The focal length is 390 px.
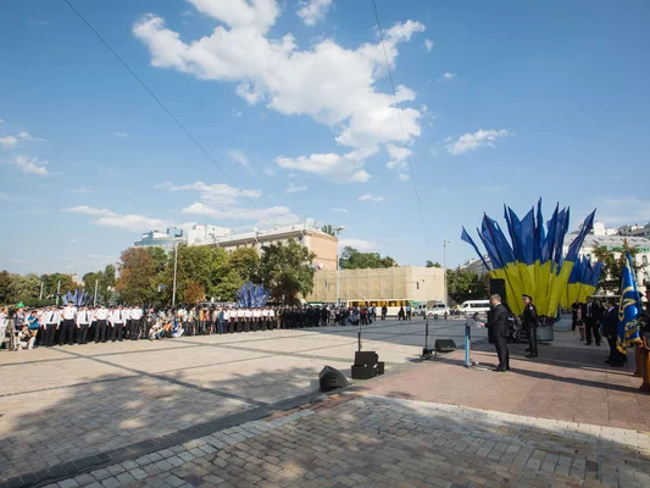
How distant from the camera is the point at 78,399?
7315 millimetres

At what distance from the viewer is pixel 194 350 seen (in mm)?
15121

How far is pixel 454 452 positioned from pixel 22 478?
4.73 metres

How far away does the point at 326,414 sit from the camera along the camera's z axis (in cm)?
612

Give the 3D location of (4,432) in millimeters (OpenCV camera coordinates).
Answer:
(-4522, 2665, 5483)

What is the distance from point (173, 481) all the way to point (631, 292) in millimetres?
10025

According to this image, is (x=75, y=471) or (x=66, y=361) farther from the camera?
(x=66, y=361)

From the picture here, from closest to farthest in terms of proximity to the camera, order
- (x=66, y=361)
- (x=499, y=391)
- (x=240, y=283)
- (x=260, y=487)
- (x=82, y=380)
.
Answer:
(x=260, y=487)
(x=499, y=391)
(x=82, y=380)
(x=66, y=361)
(x=240, y=283)

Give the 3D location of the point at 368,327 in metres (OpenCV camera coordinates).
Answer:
(3.57, 6.82, 31.39)

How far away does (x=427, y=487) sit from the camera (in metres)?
3.75

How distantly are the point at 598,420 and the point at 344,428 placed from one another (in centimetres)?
381

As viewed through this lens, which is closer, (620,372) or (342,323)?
(620,372)

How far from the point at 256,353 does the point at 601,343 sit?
14.8 meters

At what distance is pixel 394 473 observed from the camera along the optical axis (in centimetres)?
404

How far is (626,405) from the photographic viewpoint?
653cm

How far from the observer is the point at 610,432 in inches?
204

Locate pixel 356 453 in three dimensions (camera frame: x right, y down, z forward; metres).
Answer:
(0.38, 2.48, 4.58)

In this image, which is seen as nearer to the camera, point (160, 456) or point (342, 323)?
point (160, 456)

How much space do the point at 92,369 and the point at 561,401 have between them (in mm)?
11429

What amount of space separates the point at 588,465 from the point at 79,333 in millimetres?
19864

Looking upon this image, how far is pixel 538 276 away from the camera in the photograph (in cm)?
1879

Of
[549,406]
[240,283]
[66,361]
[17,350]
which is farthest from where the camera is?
[240,283]

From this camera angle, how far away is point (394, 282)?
2665 inches
